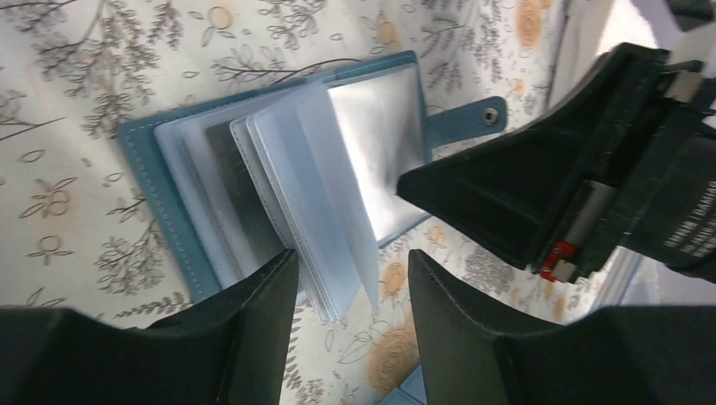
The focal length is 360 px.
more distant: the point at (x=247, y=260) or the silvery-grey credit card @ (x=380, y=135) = silvery-grey credit card @ (x=380, y=135)
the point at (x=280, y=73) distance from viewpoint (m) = 0.171
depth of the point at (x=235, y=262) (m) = 0.158
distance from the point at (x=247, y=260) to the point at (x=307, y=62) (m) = 0.100
